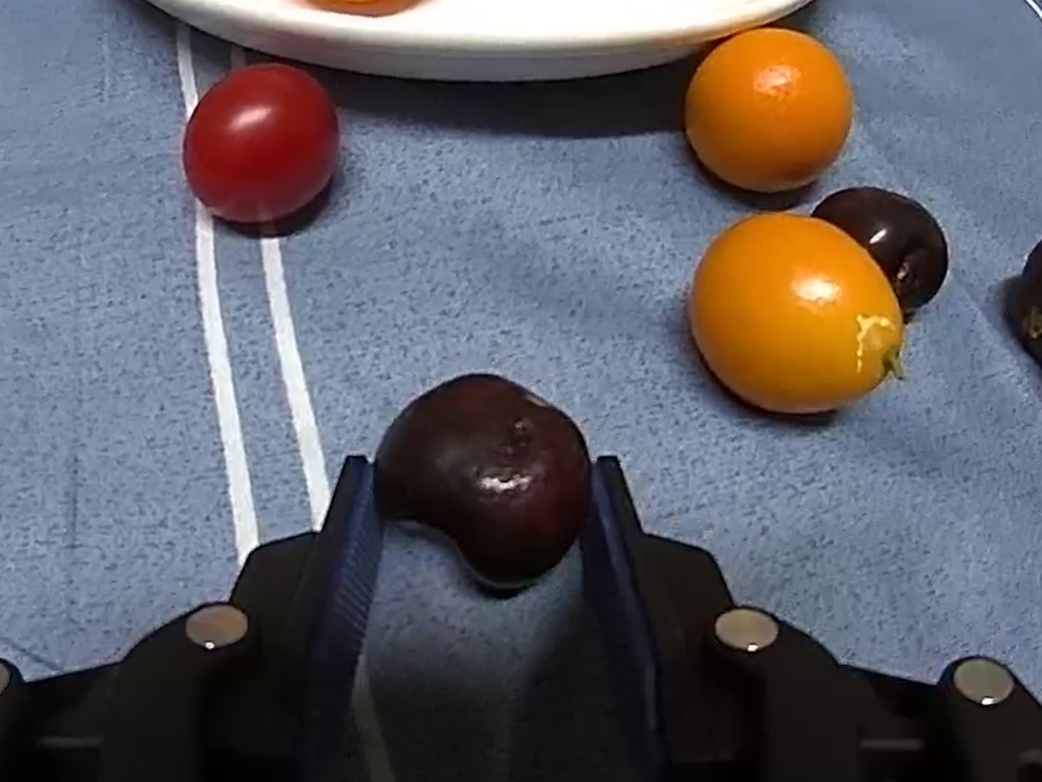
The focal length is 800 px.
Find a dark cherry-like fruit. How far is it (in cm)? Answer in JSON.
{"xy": [479, 460], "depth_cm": 10.7}
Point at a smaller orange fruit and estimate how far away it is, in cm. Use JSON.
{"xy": [770, 102], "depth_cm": 15.7}
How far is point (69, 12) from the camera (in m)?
0.194
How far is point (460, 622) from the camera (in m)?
0.117
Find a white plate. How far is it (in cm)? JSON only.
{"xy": [502, 31], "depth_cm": 15.1}
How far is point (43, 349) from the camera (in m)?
0.137
